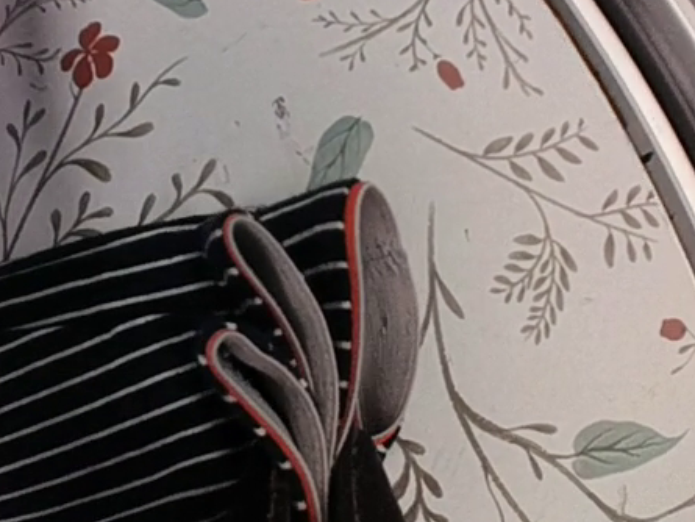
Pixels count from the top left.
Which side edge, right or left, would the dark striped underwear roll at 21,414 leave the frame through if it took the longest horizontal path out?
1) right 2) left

1

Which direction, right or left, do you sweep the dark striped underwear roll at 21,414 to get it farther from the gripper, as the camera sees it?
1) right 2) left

2

